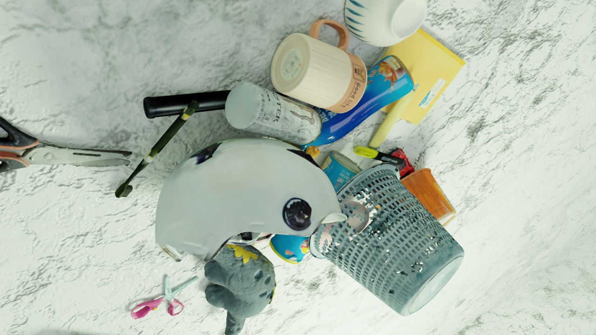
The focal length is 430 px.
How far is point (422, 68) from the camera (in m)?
0.728
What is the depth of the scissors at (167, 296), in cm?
79.4
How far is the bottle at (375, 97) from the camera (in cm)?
65.2
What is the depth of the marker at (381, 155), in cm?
81.4
